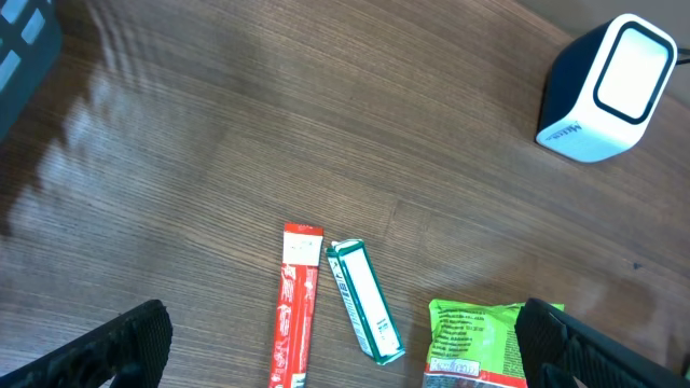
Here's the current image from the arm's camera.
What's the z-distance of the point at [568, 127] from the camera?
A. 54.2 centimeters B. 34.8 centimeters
B
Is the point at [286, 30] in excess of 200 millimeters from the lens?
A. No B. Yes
B
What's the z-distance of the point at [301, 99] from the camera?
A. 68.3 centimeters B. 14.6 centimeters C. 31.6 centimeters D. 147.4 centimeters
C
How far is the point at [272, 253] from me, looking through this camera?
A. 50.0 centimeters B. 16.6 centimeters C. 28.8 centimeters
C
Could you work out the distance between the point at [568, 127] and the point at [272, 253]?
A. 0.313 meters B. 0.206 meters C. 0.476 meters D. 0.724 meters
A
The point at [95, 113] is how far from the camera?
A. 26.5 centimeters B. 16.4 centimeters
A
